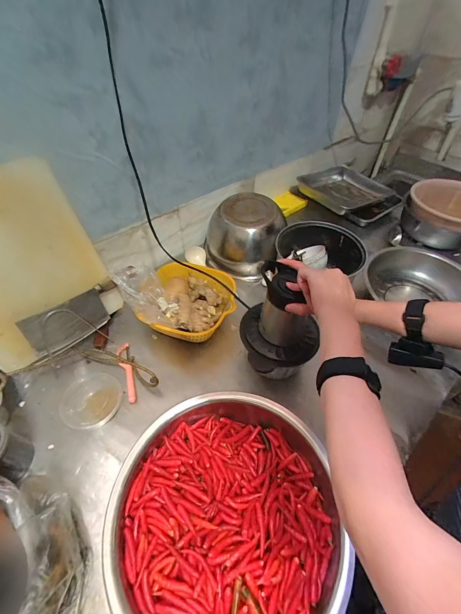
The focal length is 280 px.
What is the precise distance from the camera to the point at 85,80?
0.496 m

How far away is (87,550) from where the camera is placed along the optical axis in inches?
16.15

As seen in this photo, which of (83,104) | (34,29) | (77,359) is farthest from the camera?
(77,359)

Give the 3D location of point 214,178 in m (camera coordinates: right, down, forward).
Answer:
(-0.042, -0.340, 0.743)

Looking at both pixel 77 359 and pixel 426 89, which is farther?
pixel 426 89

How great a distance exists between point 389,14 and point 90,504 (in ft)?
3.259

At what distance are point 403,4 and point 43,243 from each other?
778mm

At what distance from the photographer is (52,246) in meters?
0.541

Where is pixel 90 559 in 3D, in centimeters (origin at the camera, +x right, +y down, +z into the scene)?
(-20.2, 36.5, 40.6)

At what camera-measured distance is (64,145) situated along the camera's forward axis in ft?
1.764

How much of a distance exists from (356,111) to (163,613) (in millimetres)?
1035

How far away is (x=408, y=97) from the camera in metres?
0.708

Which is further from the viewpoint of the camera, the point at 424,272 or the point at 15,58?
the point at 424,272

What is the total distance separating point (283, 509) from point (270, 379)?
245 mm

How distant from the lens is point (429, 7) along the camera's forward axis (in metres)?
0.538

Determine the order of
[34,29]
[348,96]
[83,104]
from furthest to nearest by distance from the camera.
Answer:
1. [348,96]
2. [83,104]
3. [34,29]

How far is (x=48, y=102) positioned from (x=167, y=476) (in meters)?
0.652

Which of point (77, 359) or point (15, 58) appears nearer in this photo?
point (15, 58)

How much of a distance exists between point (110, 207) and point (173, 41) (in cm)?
34.1

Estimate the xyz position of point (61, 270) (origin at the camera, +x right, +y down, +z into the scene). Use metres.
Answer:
(-0.339, -0.073, 0.563)

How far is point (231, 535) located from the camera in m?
0.364

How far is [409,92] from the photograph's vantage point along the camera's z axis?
699 mm

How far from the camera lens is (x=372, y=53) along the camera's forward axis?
1.944 feet
